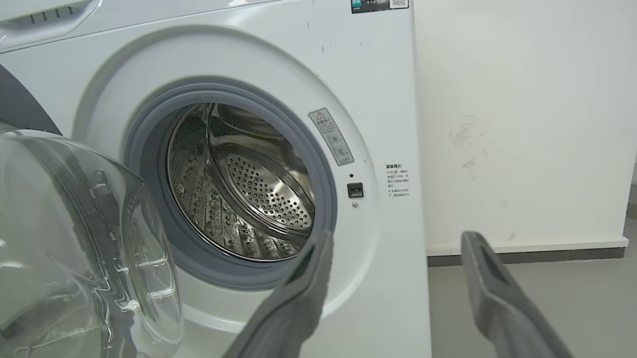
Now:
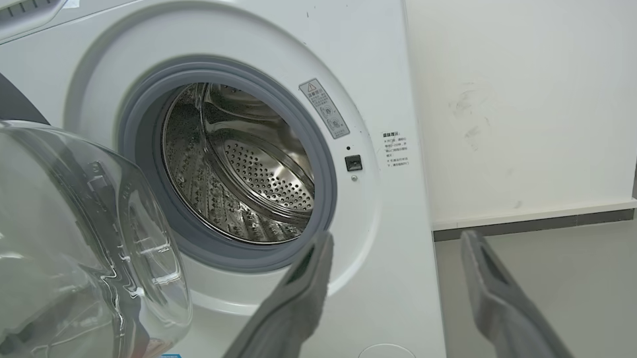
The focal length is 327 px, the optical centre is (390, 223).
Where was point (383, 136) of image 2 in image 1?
[386, 167]
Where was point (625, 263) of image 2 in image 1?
[614, 300]
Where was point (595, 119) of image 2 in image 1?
[589, 157]
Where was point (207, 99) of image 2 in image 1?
[214, 113]
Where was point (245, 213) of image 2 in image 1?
[242, 227]
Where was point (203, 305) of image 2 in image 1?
[194, 320]
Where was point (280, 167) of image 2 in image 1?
[280, 183]
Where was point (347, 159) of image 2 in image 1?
[349, 186]
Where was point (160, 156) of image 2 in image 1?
[163, 168]
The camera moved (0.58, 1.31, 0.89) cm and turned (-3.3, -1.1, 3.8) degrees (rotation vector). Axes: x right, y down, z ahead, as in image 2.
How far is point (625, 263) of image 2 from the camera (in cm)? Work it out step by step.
Match in image 1: (614, 300)
Lens distortion: small
Without the rotation = (614, 300) rotated by (3.3, 1.1, -3.8) degrees = (625, 266)
Disparity in y = 266 - 263 = 3 px, too small to triangulate
Estimated depth ≈ 91.1 cm
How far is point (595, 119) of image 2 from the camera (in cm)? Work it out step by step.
Match in image 1: (589, 157)
Lens distortion: small
Without the rotation = (589, 157) rotated by (3.3, 1.1, -3.8) degrees = (595, 123)
Disparity in y = 123 - 119 = 4 px, too small to triangulate
Estimated depth ≈ 96.8 cm
